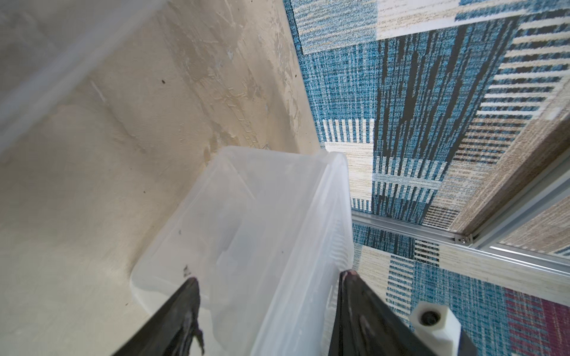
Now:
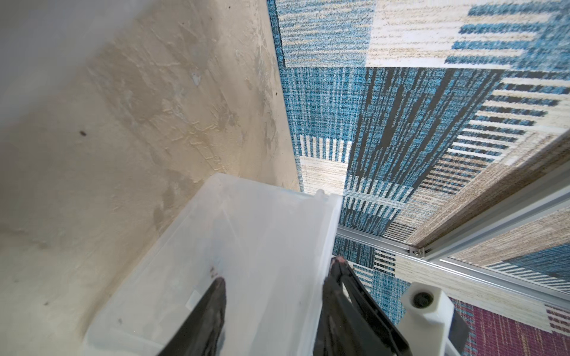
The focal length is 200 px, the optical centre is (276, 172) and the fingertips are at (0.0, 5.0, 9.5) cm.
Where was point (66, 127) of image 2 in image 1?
[155, 76]
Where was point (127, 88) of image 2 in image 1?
[186, 55]
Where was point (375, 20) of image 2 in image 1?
out of view
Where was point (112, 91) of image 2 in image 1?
[178, 56]
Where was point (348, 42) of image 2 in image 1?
[357, 20]
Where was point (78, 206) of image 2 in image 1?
[161, 131]
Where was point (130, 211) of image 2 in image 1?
[189, 145]
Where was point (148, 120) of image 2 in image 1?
[199, 80]
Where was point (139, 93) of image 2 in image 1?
[194, 60]
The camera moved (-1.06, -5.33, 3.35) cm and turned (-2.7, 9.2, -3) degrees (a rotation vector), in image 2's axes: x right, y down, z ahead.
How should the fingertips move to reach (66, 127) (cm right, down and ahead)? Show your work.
Match in image 1: (155, 76)
Lens distortion: small
Corrected for the turn = (155, 76) rotated by (2.7, -9.2, 3) degrees = (108, 43)
Shift in y = 43 − 127 = -84 px
Pixels from centre = 43 − 172 = -129 px
Depth = (focal length × move down − pixels from centre × move ahead) / shift = (200 × (-5.33) − (-129) × 3.35) / (-84) = (-1066 − (-432.15)) / (-84) = -633.85 / (-84) = 7.5 cm
Right of the camera = (x − centre x) × depth / focal length = (66 − 276) × 7.5 / 200 = -7.9 cm
Down from the camera = (y − centre y) × depth / focal length = (127 − 172) × 7.5 / 200 = -1.7 cm
Offset = (right, down, depth) − fingertips = (-7.9, -1.7, 7.5) − (0.0, 5.0, 9.5) = (-7.9, -6.7, -2.0) cm
Would closing now pinch that exact spot? no
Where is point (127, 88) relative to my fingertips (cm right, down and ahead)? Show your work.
Match in image 1: (186, 55)
Lens distortion: small, but non-square pixels can throw off triangulation
Estimated depth ≈ 10.0 cm
Right of the camera ≈ -7.5 cm
Down from the camera ≈ -4.0 cm
Offset = (right, down, depth) − fingertips = (-7.5, -4.0, 10.0) − (0.0, 5.0, 9.5) = (-7.5, -9.0, 0.5) cm
Would closing now pinch that exact spot? no
